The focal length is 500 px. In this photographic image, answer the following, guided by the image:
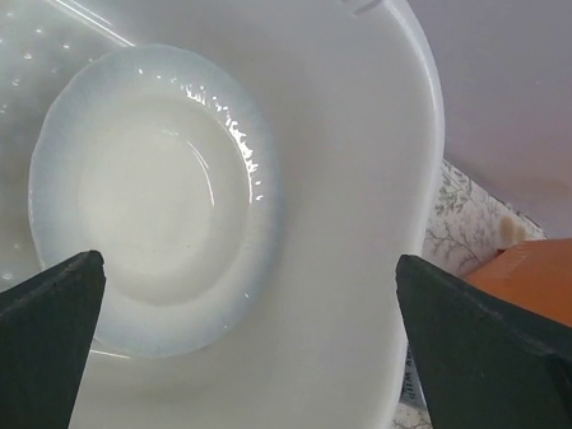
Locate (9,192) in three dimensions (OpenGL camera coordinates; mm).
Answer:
(-160, 13, -279)

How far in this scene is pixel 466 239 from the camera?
1.982 ft

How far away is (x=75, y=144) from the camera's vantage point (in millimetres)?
249

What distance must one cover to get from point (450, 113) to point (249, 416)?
349 millimetres

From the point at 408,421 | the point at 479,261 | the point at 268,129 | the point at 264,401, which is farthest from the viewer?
the point at 479,261

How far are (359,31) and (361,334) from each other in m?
0.175

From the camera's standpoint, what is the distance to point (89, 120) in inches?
10.08

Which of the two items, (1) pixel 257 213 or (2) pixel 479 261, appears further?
(2) pixel 479 261

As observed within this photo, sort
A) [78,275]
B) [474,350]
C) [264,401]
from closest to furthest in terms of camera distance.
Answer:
[474,350] → [78,275] → [264,401]

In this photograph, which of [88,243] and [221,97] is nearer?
[88,243]

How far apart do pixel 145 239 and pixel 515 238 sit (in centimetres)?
54.1

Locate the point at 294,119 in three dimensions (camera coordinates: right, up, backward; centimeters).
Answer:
(0.6, 6.5, -34.0)

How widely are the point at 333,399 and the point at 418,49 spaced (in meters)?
0.205

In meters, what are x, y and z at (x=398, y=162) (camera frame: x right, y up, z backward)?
(0.068, 0.032, -0.311)

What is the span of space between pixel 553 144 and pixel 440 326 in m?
0.456

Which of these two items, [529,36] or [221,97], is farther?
[529,36]

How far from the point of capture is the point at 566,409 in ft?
0.237

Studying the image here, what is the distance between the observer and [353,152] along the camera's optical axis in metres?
0.326

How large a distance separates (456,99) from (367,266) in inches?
9.48

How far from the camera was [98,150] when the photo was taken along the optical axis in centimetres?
27.5

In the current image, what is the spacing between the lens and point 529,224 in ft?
2.342

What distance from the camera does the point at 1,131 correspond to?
0.277 metres

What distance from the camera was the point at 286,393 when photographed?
292 millimetres
